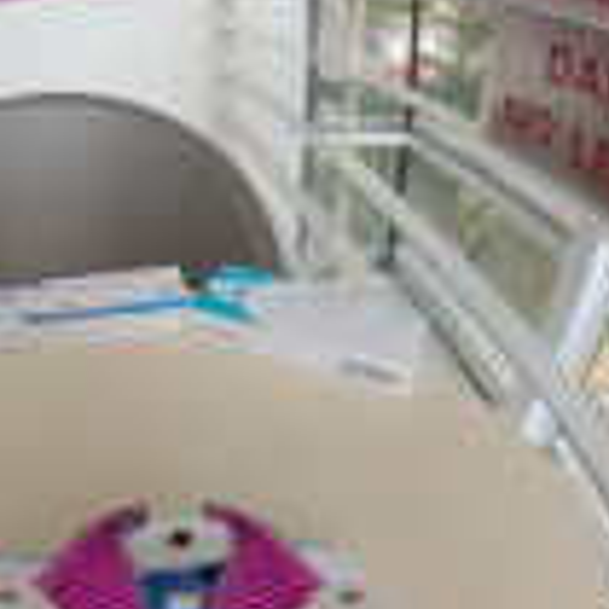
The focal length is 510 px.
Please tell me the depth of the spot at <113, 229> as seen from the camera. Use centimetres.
It's 90 cm away.
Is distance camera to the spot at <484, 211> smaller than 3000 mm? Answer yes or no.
Yes.
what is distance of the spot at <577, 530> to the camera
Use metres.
Its depth is about 0.24 m.
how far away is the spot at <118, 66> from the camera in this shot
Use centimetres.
Around 179 cm.
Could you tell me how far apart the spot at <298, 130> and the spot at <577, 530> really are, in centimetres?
I get 108 cm.
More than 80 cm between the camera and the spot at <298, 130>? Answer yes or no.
Yes.
